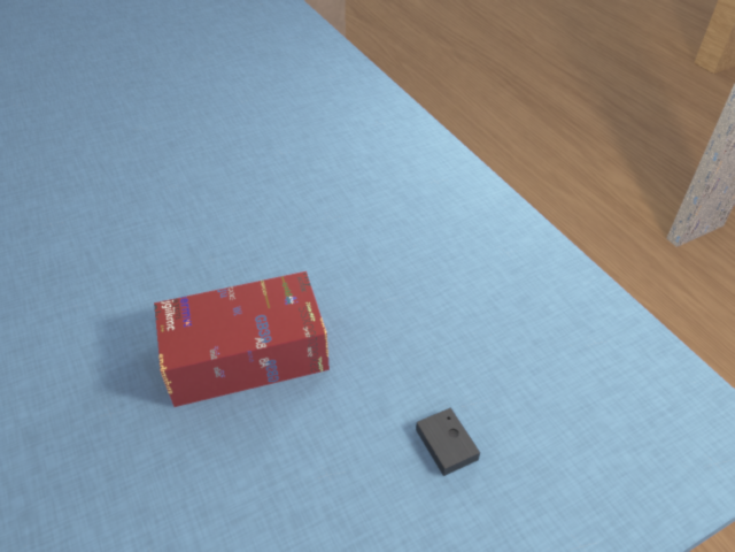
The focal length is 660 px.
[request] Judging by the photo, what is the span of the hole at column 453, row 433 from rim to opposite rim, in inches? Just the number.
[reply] 0.5
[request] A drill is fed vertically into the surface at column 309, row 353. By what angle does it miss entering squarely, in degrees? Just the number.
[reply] 90
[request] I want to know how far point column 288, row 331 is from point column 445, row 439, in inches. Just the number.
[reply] 8.4
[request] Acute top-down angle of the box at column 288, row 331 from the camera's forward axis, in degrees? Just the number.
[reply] 73
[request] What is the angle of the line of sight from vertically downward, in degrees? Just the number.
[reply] 44
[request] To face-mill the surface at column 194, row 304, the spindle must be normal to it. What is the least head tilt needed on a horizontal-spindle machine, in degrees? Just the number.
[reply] 90
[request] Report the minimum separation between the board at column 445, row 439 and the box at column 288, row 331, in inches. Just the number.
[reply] 5.1
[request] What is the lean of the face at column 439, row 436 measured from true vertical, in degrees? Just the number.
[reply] 90
